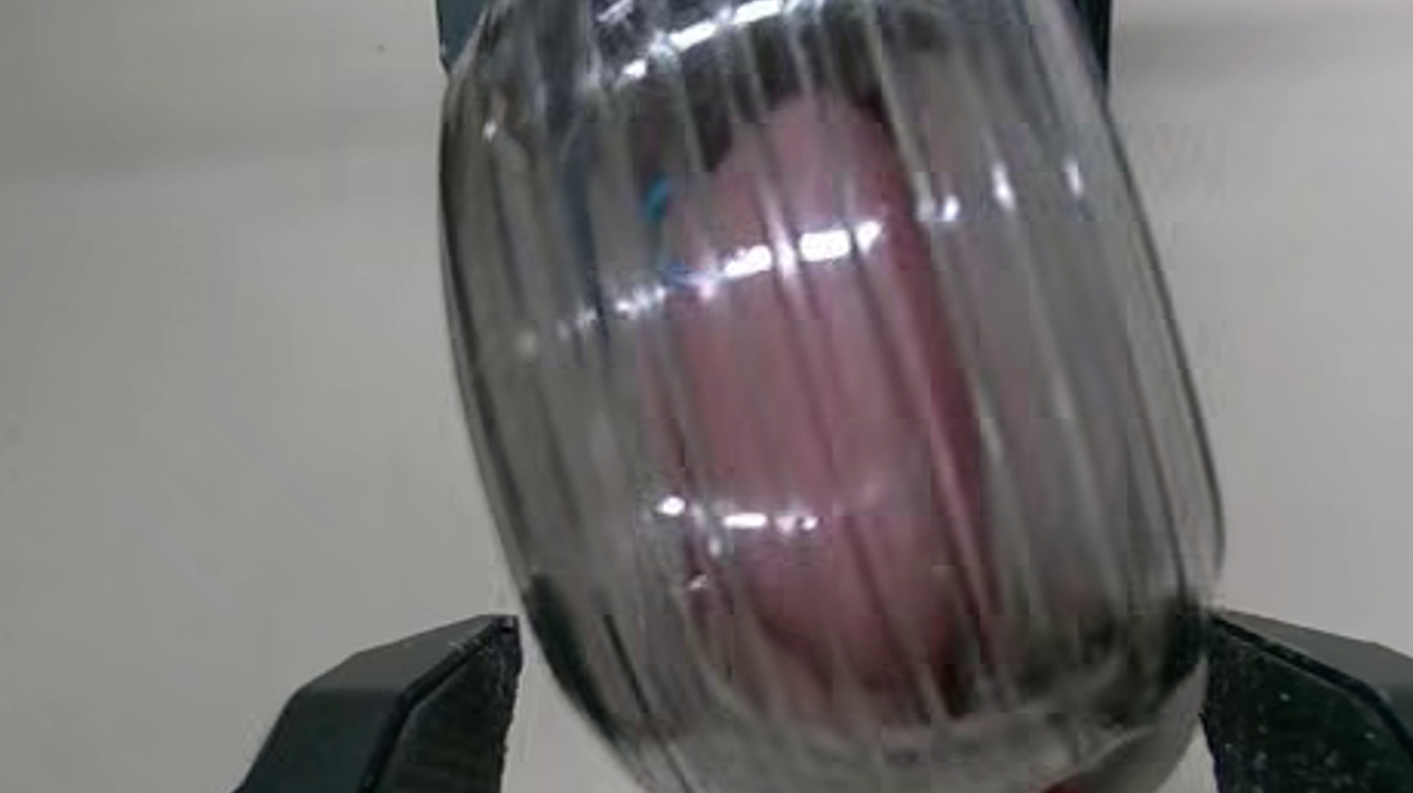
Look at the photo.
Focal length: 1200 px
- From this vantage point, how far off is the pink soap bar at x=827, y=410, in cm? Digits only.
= 8
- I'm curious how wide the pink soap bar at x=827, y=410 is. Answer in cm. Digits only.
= 2
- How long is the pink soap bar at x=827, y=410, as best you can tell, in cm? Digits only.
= 4
